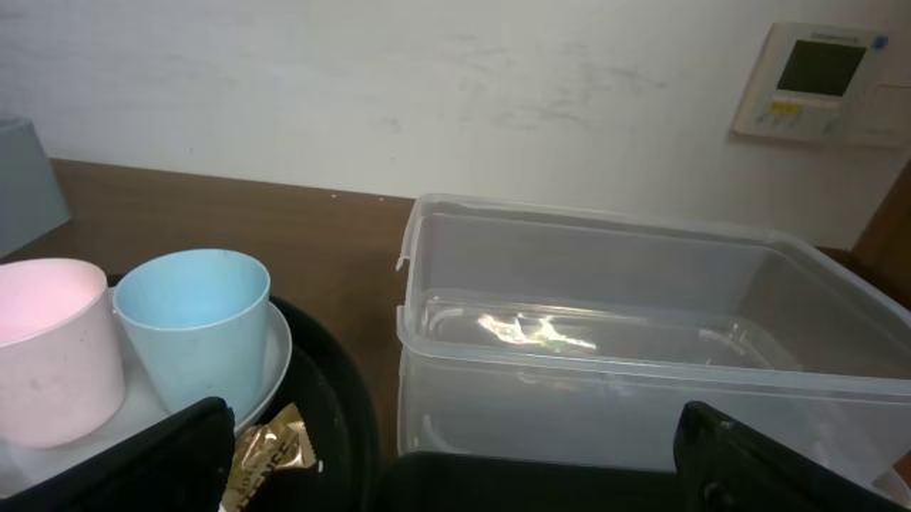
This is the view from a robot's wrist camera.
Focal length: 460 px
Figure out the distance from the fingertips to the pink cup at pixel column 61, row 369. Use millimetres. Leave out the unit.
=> 246
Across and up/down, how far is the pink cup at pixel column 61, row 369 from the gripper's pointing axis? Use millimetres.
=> left: 202, down: 81
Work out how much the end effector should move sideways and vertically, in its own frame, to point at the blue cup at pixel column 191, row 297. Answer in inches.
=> left: 7, down: 3
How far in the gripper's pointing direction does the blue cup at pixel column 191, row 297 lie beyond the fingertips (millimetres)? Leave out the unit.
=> 179
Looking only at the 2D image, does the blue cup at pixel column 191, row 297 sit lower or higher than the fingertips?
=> higher
